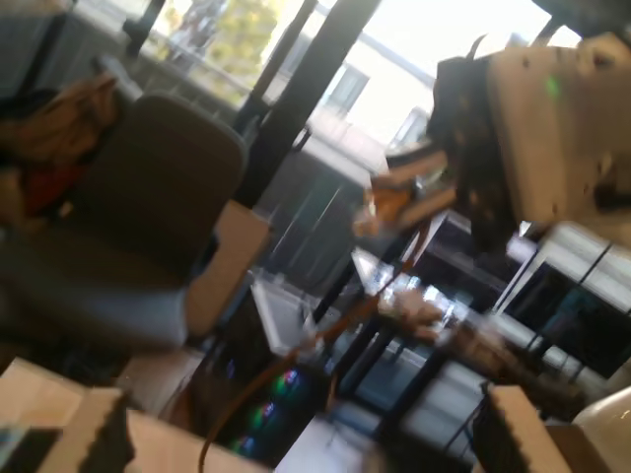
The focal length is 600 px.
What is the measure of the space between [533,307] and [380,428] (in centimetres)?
81.7

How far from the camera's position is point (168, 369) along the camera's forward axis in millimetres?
2122

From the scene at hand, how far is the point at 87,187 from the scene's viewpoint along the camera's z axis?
1590 mm

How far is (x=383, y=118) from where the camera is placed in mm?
2910

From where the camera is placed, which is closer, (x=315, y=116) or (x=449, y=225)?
(x=449, y=225)

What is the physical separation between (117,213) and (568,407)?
160.3cm

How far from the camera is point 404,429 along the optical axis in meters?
2.563

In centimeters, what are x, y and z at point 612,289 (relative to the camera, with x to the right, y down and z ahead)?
(126.9, 20.7, 260.2)

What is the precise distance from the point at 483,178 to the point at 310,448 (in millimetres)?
2070

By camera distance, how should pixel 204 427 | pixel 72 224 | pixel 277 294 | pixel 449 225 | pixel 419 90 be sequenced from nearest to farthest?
pixel 72 224 < pixel 204 427 < pixel 277 294 < pixel 449 225 < pixel 419 90

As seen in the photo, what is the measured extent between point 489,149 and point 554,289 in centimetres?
226.0

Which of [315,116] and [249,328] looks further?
[315,116]

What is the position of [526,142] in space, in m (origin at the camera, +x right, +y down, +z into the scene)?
(0.101, -0.047, 0.291)

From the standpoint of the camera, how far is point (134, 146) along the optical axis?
1574mm

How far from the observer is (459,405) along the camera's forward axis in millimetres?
2540

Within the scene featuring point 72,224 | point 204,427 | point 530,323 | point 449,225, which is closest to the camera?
point 72,224

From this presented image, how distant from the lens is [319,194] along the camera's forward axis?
2981 mm

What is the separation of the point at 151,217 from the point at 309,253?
1498mm

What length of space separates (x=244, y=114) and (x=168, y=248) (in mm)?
1070

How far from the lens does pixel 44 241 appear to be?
1.504 m

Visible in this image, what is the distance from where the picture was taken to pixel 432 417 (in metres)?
2.554

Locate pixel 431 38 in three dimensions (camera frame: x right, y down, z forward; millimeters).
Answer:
(531, -935, 2801)

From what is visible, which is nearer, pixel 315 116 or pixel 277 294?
pixel 277 294
